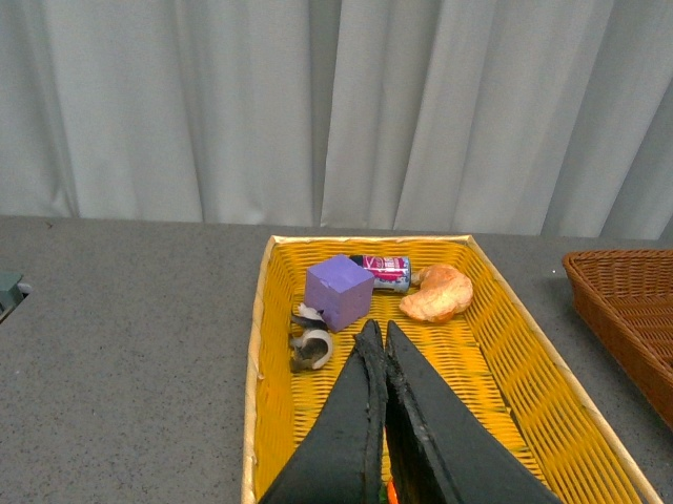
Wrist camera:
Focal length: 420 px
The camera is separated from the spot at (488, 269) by 52 cm.
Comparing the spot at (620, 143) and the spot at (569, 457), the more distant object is the spot at (620, 143).
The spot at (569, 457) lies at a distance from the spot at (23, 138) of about 80 cm.
